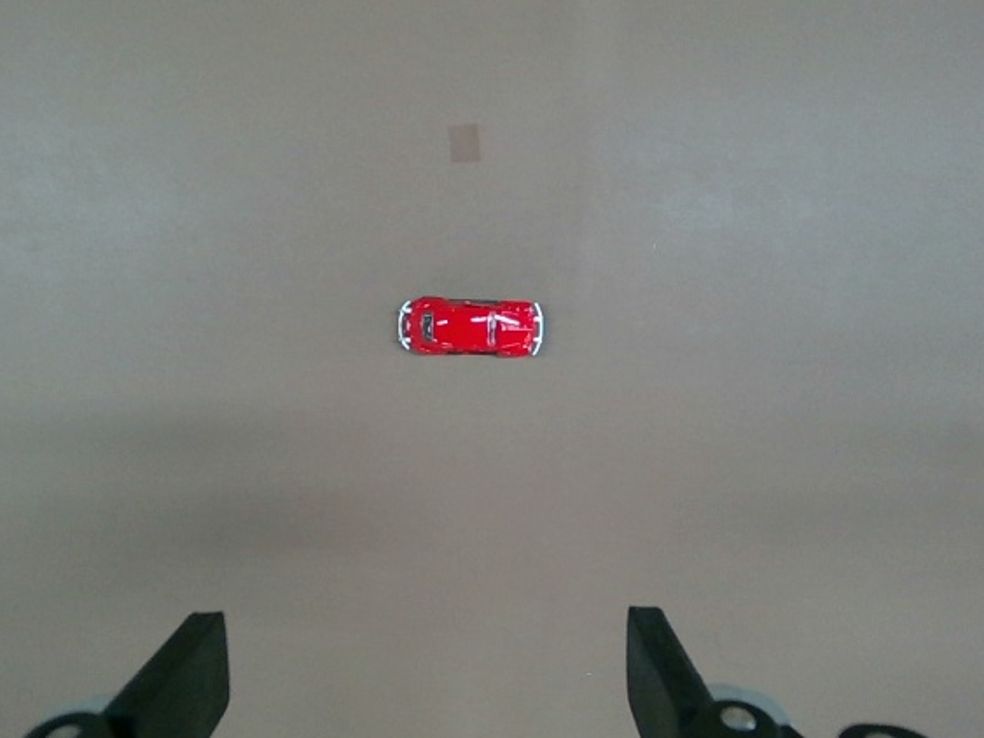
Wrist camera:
by how far is the red car above or below the gripper axis in the wrist cam image
Report lengths in inches.
Answer:
Nudge it 2.4 in up.
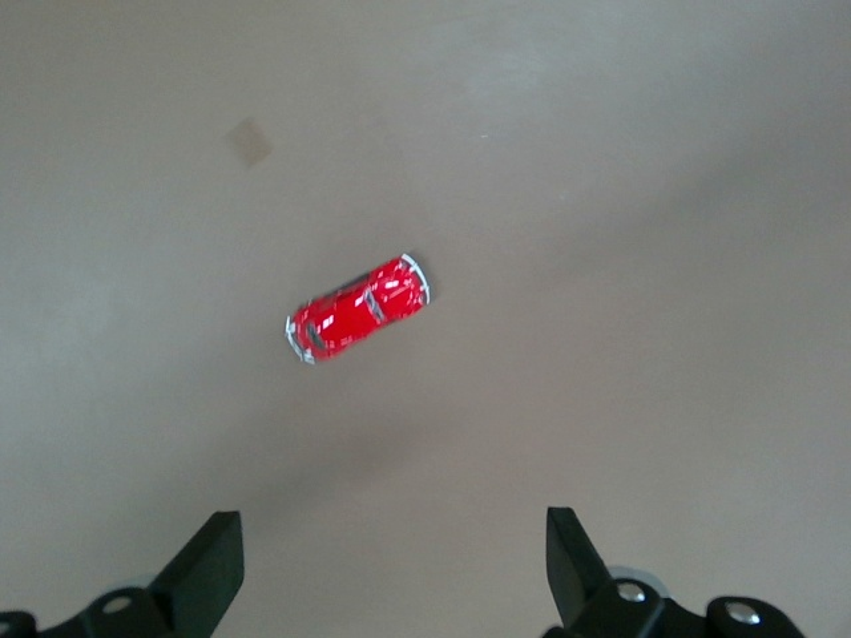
by how far is the red car above or below the gripper axis in the wrist cam image
Report lengths in inches.
Answer:
Nudge it 2.5 in up.
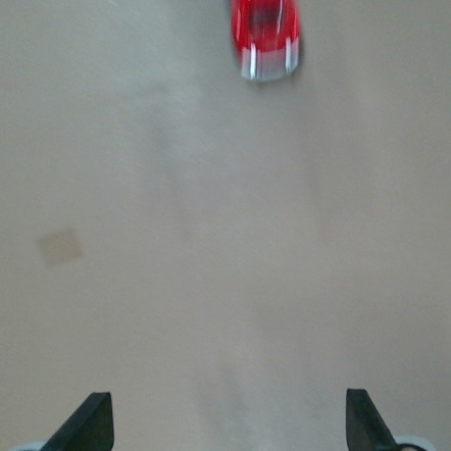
by how far is the red car above or below the gripper axis in the wrist cam image
Report lengths in inches.
Answer:
Nudge it 8.1 in up.
